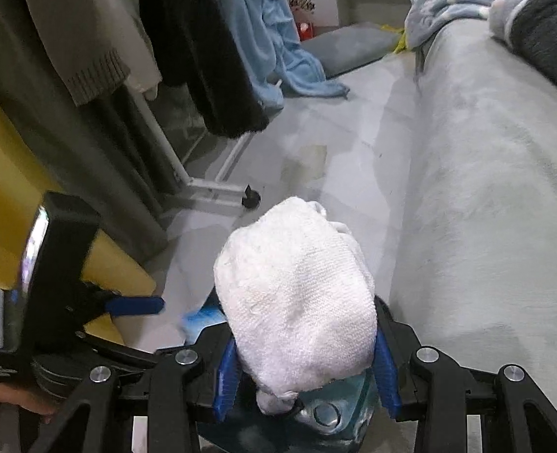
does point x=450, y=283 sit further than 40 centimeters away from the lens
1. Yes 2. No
2
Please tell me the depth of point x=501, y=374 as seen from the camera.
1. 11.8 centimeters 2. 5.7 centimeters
2
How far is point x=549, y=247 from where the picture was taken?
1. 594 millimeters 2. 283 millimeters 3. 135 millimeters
3
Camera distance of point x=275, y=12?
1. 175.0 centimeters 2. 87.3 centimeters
2
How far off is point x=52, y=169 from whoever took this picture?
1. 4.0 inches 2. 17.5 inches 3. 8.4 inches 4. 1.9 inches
2
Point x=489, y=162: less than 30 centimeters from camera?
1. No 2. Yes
2
